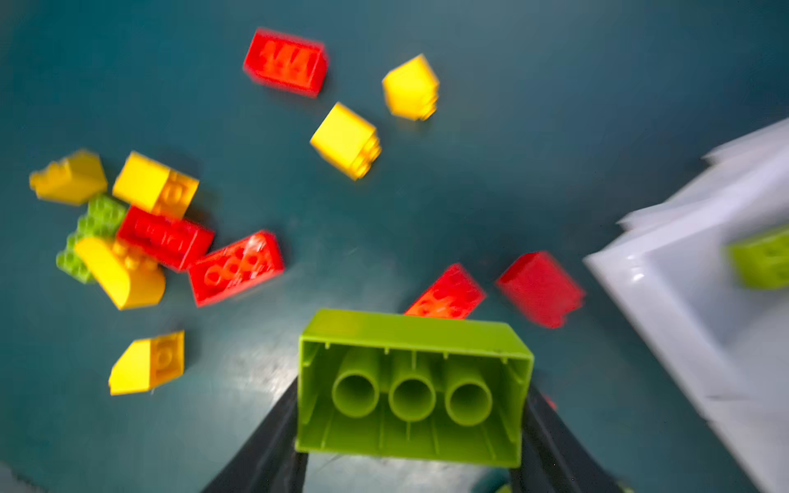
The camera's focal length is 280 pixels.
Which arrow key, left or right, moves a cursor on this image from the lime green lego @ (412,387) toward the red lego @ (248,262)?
Left.
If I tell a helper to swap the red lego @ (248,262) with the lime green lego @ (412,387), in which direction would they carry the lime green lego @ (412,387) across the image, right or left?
Left.
